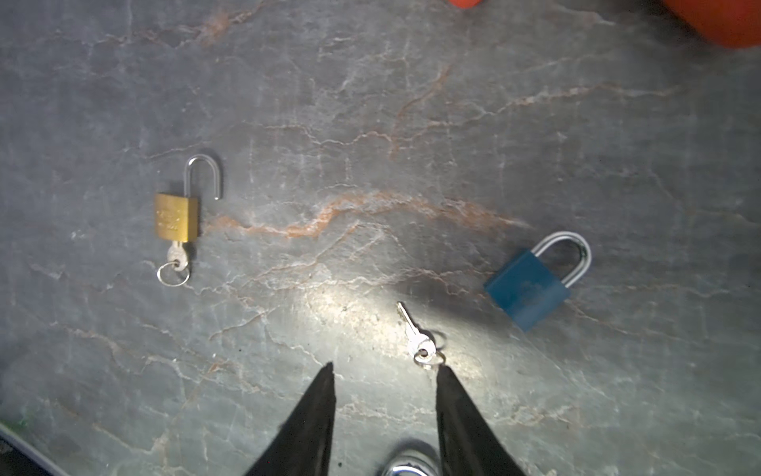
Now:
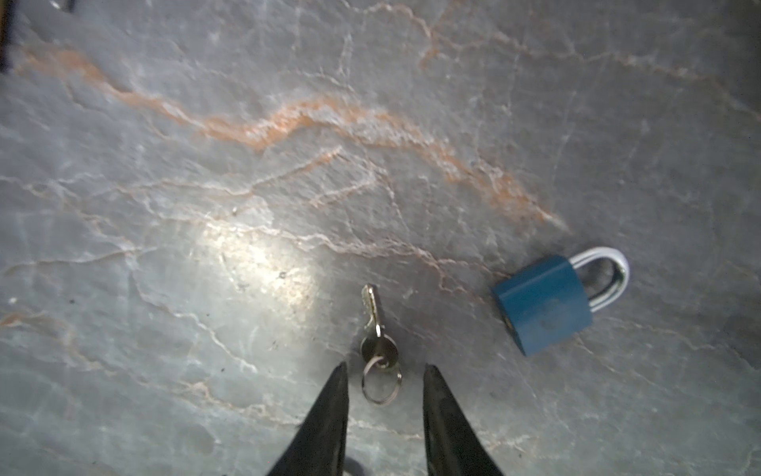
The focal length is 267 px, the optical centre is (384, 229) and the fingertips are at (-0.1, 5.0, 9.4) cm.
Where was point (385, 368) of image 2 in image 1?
[427, 362]
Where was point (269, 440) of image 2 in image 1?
[363, 431]
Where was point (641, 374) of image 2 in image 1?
[658, 331]
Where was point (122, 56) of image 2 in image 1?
[244, 210]
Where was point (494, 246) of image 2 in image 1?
[477, 254]
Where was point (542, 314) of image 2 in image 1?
[522, 297]
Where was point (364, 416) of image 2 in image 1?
[423, 404]
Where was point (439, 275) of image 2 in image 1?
[444, 284]
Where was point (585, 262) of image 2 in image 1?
[545, 248]
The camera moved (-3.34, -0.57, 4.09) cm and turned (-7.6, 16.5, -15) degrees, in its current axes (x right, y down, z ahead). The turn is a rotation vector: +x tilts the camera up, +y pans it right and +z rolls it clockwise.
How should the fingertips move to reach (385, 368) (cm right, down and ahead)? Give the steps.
Same point in image 1: (427, 362)
Lens distortion: small
With the camera's turn undone = (427, 362) rotated by (7.6, -16.5, 15) degrees = (320, 318)
Disparity in x = 320 - 385 = -65 px
Pixels from centre = 320 - 384 = -64 px
Depth = (focal length * move right - pixels from centre * move ahead) / disparity = (267 * (-3.34) - (-64) * 4.09) / (-65) = (-891.78 - (-261.76)) / (-65) = -630.02 / (-65) = 9.7 cm
Right of the camera ≈ 0.0 cm
Down from the camera ≈ 4.7 cm
From the fingertips = (right, down, depth) - fingertips = (0.0, 4.7, 9.7) - (-0.1, 5.0, 9.4) = (0.1, -0.3, 0.3) cm
Between the fingers? yes
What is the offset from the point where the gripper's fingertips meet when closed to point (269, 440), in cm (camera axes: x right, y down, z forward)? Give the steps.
Same point in image 1: (363, 431)
Lens distortion: small
With the camera's turn undone = (363, 431) rotated by (7.6, -16.5, 15) degrees = (239, 374)
Disparity in y = 374 - 440 = -66 px
Pixels from centre = 374 - 229 = 145 px
Depth = (focal length * move down - pixels from centre * move ahead) / disparity = (267 * (-0.57) - 145 * 4.09) / (-66) = (-152.19 - 593.05) / (-66) = -745.24 / (-66) = 11.3 cm
Right of the camera ≈ -4.9 cm
Down from the camera ≈ 8.4 cm
From the fingertips = (right, down, depth) - fingertips = (-4.9, 8.4, 11.3) - (-0.1, 5.0, 9.4) = (-4.8, 3.4, 1.9) cm
Between the fingers? no
